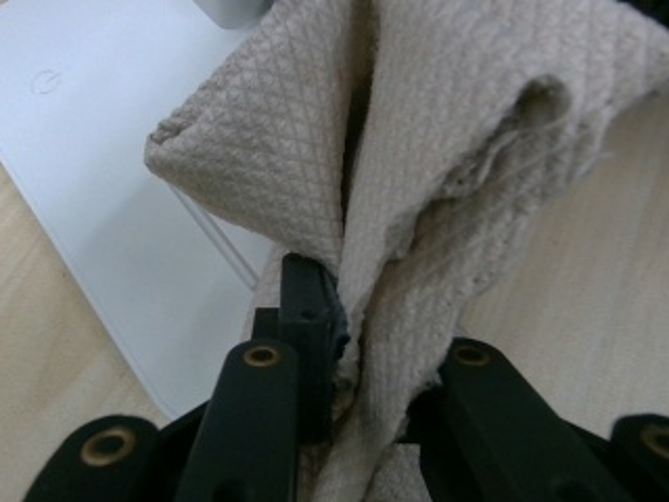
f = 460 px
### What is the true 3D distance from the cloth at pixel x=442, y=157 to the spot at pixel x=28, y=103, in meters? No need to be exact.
0.15 m.

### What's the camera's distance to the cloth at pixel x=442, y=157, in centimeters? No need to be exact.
6 cm.

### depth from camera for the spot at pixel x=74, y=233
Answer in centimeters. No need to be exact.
13 cm.

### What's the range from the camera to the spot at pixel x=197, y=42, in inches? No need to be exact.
6 in.

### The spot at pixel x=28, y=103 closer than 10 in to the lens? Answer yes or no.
Yes.

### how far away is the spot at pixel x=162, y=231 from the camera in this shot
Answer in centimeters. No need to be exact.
13 cm.

